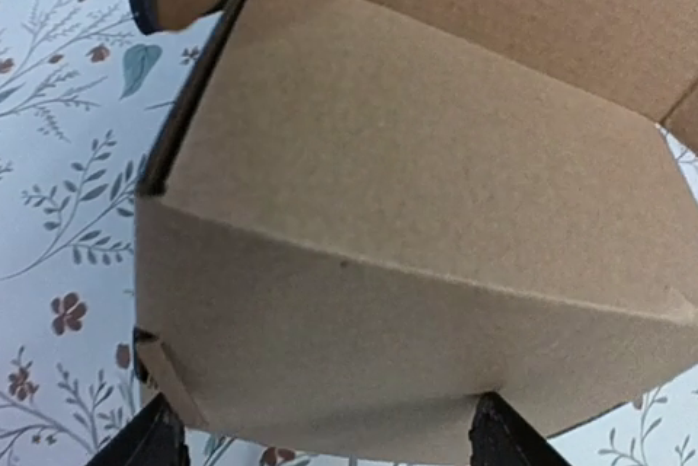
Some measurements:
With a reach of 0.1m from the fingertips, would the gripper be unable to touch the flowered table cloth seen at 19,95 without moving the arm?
Yes.

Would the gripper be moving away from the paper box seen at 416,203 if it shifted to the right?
No.

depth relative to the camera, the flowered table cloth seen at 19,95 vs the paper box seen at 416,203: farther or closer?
Farther.

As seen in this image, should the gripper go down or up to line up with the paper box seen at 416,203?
Up.

